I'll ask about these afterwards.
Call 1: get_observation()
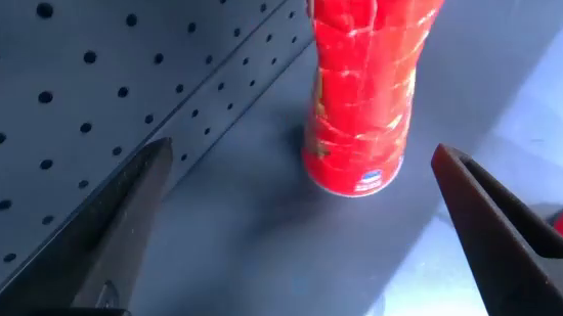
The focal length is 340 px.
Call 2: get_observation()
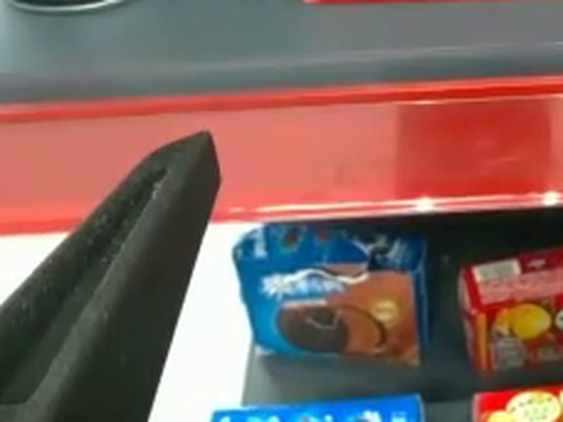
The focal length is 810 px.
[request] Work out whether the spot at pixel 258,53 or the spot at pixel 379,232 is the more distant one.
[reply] I think the spot at pixel 379,232.
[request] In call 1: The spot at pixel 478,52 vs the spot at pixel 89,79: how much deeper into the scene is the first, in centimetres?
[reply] Looks like 12.8 cm.
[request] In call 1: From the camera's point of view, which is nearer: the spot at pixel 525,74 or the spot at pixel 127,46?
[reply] The closer one is the spot at pixel 127,46.
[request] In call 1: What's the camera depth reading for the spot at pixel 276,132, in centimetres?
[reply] Somewhere near 24.3 cm.
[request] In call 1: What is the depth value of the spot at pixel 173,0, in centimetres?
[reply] The camera is 15.4 cm from the spot at pixel 173,0.
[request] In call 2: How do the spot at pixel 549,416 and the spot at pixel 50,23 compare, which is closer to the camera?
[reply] It looks like the spot at pixel 50,23 is nearer.
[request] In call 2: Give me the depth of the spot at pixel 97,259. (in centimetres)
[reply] Roughly 10.6 cm from the viewpoint.
